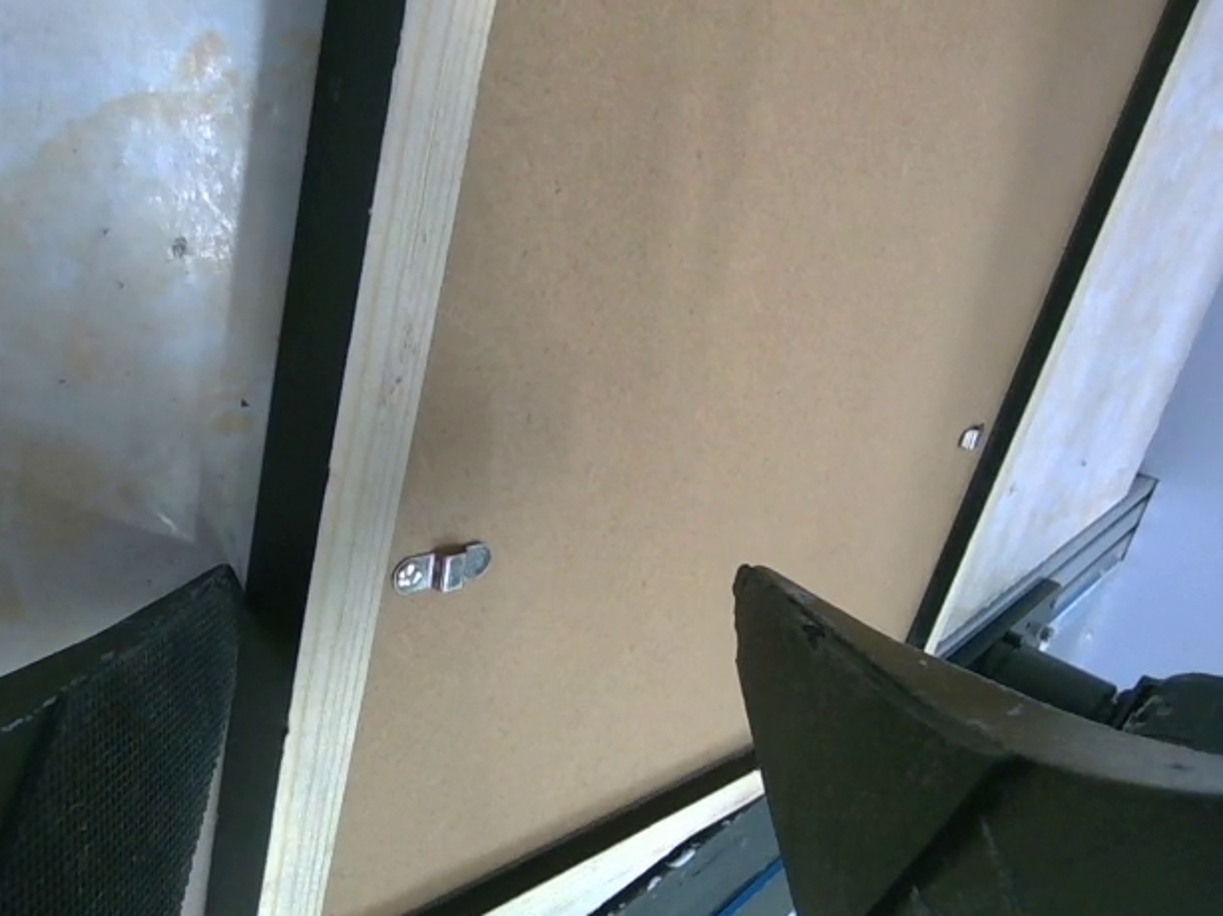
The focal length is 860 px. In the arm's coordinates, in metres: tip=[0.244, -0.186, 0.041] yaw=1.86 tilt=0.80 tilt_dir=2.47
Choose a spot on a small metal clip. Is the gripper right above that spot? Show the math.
Small metal clip: at (443, 566)
Where the gripper would land: (415, 543)
Gap right in the image ≈ 0.006 m
Gap up in the image ≈ -0.008 m
Image right, in the arm's axes = (cos(yaw), sin(yaw)) = (cos(1.86), sin(1.86)) = (-0.285, 0.958)
Image up, in the arm's axes = (-sin(yaw), cos(yaw)) = (-0.958, -0.285)
Move = gap right × image right + gap up × image up = 0.006 × (-0.285, 0.958) + (-0.008) × (-0.958, -0.285) = (0.006, 0.008) m
Goal = tip + move = (0.244, -0.186) + (0.006, 0.008) = (0.250, -0.178) m
Distance to move = √(0.006² + 0.008²) = 0.010 m
Lined up (within 0.02 m)? 0.010 < 0.02, so yes
